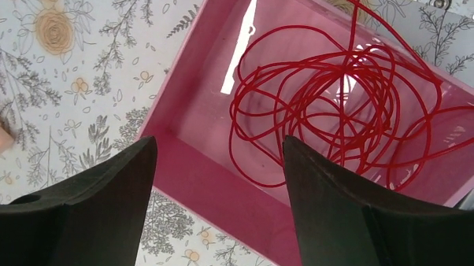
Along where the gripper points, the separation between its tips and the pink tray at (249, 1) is 11.8 centimeters.
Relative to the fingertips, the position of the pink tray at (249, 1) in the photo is higher.
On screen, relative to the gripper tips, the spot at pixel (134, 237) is lower.
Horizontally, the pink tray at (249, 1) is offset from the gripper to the right.
